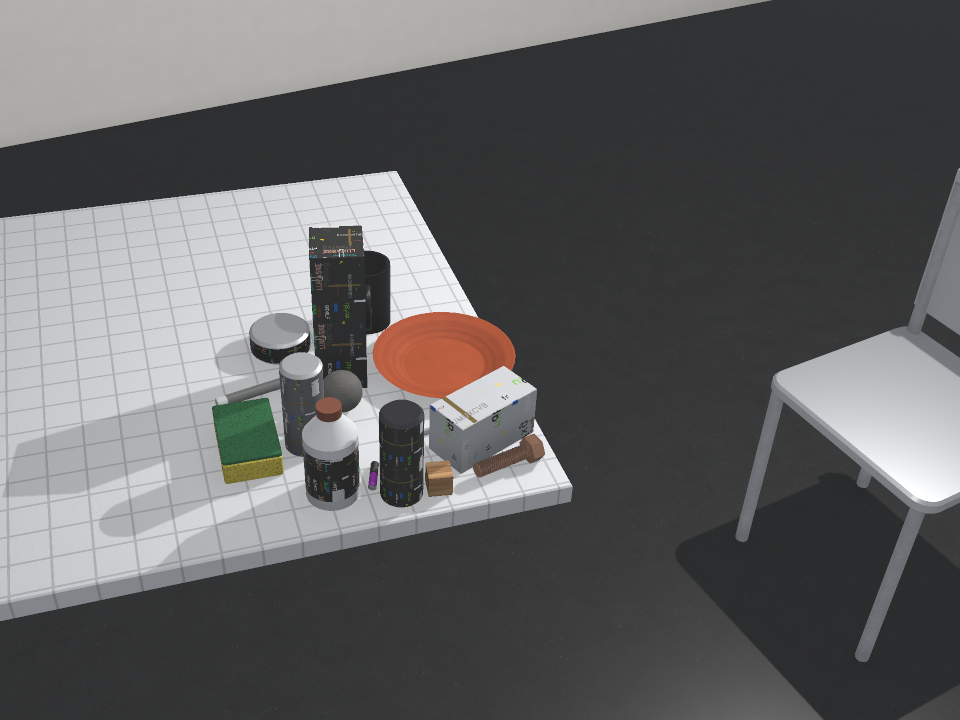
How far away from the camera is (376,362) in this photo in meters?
1.597

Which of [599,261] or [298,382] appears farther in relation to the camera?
[599,261]

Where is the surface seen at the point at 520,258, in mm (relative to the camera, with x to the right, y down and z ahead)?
(124, -312, 3532)

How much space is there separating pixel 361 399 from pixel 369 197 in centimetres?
55.2

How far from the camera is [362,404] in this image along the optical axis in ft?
5.113

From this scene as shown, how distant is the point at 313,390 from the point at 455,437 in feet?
0.606

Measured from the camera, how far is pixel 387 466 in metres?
1.366

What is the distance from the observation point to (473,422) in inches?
56.05

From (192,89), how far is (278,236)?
253.9 cm

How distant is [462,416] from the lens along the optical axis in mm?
1432

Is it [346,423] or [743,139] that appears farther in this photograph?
[743,139]

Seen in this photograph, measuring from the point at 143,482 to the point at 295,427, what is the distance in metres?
0.198

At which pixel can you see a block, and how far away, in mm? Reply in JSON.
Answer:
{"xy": [439, 478], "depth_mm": 1407}

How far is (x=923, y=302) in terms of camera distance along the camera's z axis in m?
2.448

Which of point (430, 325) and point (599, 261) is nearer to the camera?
point (430, 325)

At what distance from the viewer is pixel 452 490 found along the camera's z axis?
142.3 centimetres

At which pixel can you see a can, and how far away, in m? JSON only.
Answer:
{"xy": [279, 337], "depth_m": 1.612}

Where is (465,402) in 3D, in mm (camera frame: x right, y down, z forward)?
(-18, 54, 1454)

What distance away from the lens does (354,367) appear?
61.48 inches
